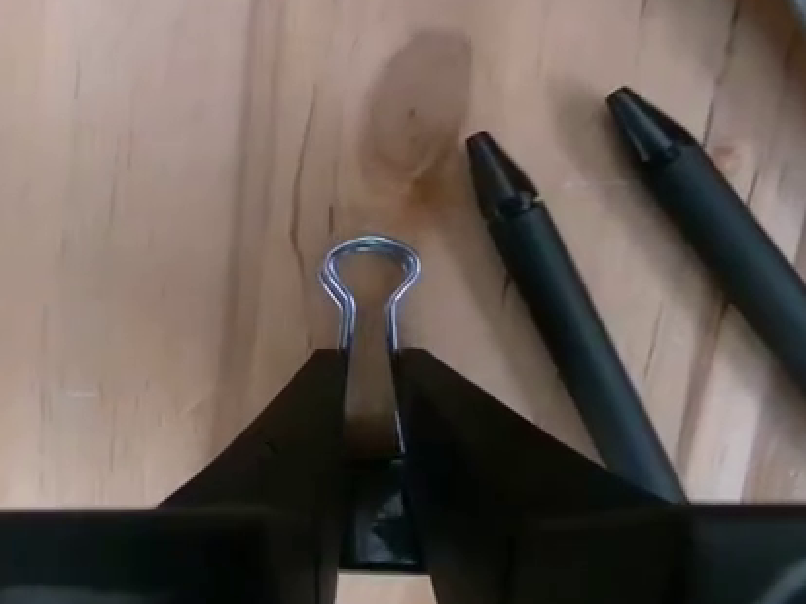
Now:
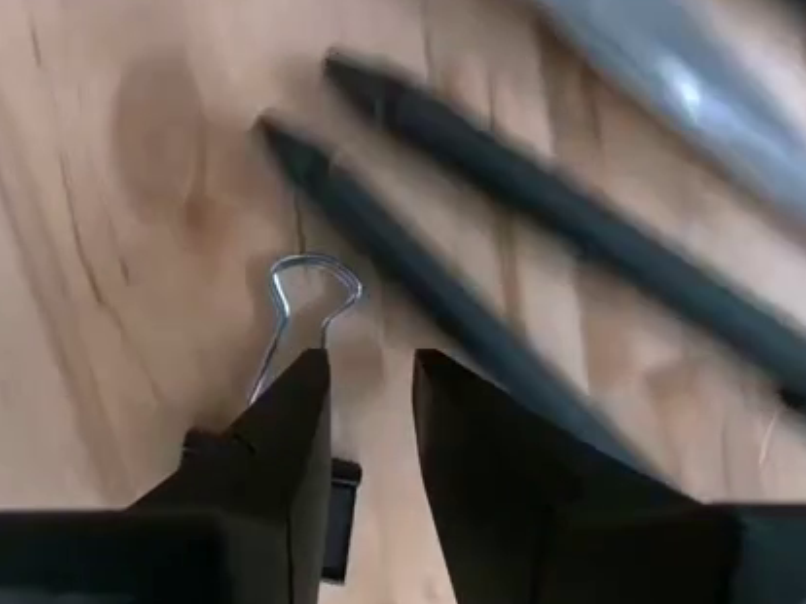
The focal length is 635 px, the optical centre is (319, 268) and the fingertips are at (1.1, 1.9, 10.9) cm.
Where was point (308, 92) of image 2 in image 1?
[577, 121]
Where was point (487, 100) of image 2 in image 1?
[748, 188]
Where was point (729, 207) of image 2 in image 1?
out of view
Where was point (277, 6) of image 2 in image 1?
[579, 32]
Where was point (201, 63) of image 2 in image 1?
[485, 56]
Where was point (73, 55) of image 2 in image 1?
[367, 3]
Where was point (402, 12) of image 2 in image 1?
[697, 77]
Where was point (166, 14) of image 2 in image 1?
out of view
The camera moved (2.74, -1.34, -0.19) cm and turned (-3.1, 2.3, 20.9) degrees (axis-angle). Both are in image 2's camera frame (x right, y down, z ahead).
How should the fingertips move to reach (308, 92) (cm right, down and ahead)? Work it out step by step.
In image 1: (577, 121)
Lens distortion: small
Without the rotation = (577, 121) rotated by (3.1, -2.3, -20.9) degrees = (477, 9)
Shift in x = 477 - 308 = 169 px
Pixels from centre = 477 - 319 = 158 px
Depth = (focal length × move right - pixels from centre × move ahead) / shift = (635 × 2.74 - 158 × (-0.19)) / 169 = (1739.9 - (-30.02)) / 169 = 1769.92 / 169 = 10.5 cm
Right of the camera = (x - centre x) × depth / focal length = (308 - 319) × 10.5 / 635 = -0.2 cm
Down from the camera = (y - centre y) × depth / focal length = (92 - 268) × 10.5 / 635 = -2.9 cm
Offset = (right, down, depth) - fingertips = (-0.2, -2.9, 10.5) - (1.1, 1.9, 10.9) = (-1.3, -4.8, -0.4) cm
Would the fingertips close on that exact spot? no
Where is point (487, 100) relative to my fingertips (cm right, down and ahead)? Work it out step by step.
In image 1: (748, 188)
Lens distortion: small
Without the rotation = (748, 188) rotated by (3.1, -2.3, -20.9) degrees = (656, 14)
Shift in x = 656 - 487 = 169 px
Pixels from centre = 656 - 319 = 337 px
Depth = (focal length × move right - pixels from centre × move ahead) / shift = (635 × 2.74 - 337 × (-0.19)) / 169 = (1739.9 - (-64.03)) / 169 = 1803.93 / 169 = 10.7 cm
Right of the camera = (x - centre x) × depth / focal length = (487 - 319) × 10.7 / 635 = 2.8 cm
Down from the camera = (y - centre y) × depth / focal length = (100 - 268) × 10.7 / 635 = -2.8 cm
Offset = (right, down, depth) - fingertips = (2.8, -2.8, 10.7) - (1.1, 1.9, 10.9) = (1.7, -4.7, -0.2) cm
Would the fingertips close on that exact spot? no
